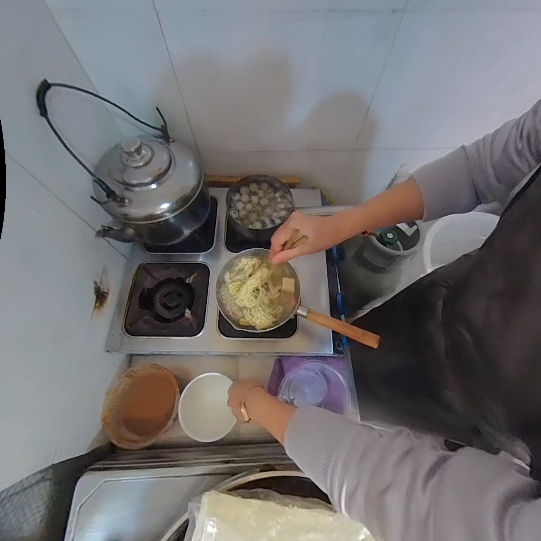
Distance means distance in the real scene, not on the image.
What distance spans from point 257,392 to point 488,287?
0.36 m

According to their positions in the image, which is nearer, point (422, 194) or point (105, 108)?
point (422, 194)

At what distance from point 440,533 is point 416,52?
0.76 m

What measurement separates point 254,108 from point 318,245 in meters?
0.39

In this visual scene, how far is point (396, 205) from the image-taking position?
381 mm

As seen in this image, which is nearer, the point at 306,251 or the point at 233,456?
the point at 306,251

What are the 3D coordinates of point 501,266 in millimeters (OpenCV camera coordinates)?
(216, -4, 234)

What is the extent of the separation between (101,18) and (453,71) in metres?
0.74

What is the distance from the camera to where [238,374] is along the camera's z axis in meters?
0.75

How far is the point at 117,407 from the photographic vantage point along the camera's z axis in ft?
1.84

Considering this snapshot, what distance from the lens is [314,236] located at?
1.284 feet

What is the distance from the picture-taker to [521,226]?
21.8 centimetres

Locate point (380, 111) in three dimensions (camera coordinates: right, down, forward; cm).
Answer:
(27.8, -40.3, 63.3)

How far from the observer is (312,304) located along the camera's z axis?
644 mm

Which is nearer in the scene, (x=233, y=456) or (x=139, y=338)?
(x=233, y=456)

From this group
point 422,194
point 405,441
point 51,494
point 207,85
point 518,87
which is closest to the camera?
point 405,441

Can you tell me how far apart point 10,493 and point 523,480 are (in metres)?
0.59

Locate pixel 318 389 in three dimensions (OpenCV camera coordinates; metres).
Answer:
(0.118, 0.295, 0.617)

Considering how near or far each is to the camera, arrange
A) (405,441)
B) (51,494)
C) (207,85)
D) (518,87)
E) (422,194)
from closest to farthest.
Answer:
(405,441) < (422,194) < (51,494) < (207,85) < (518,87)

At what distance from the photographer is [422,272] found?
3.010 ft

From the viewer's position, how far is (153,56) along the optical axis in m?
0.50

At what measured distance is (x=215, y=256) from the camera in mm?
661

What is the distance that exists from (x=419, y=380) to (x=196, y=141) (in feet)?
2.44
